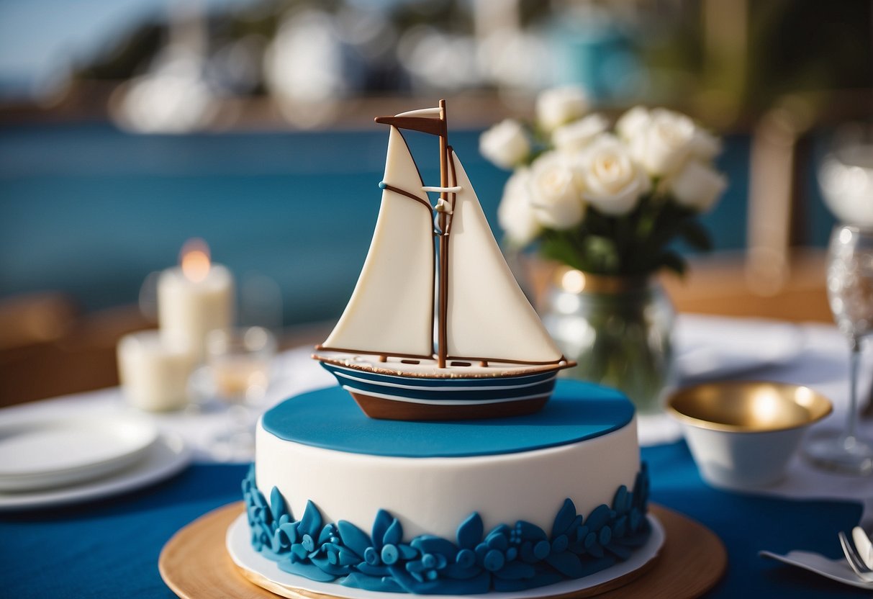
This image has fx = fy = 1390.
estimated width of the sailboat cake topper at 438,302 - 112 millimeters.
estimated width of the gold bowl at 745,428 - 89 millimeters.
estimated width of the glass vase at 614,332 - 90 millimeters.
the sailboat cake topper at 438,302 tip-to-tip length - 165 millimeters.
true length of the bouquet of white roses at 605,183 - 166 millimeters.
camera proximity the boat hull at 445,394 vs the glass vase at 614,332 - The boat hull.
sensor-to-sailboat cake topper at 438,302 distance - 747 millimeters.
